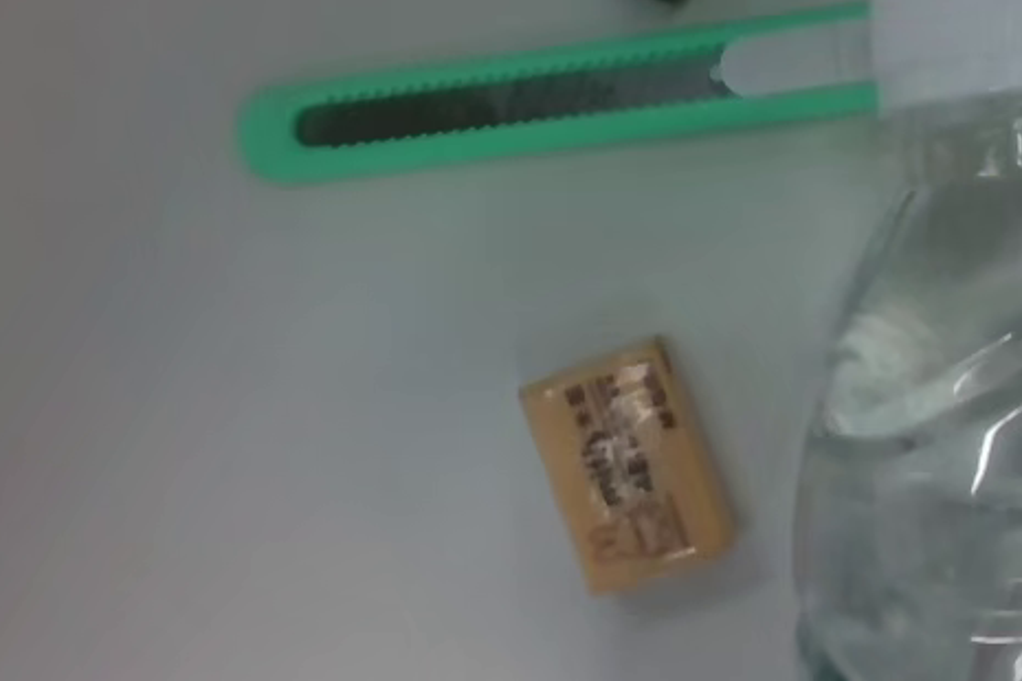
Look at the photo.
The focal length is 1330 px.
What distance is the eraser from the camera at?
1. 18.8 cm
2. 30.2 cm

1. 18.8 cm

How wide is the eraser from the gripper's point of view?
1. 4.6 cm
2. 0.6 cm
3. 2.3 cm
4. 1.2 cm

3. 2.3 cm

How far off is the knife from whoever took this picture?
1. 50.4 cm
2. 31.7 cm
3. 80.2 cm
4. 19.9 cm

4. 19.9 cm

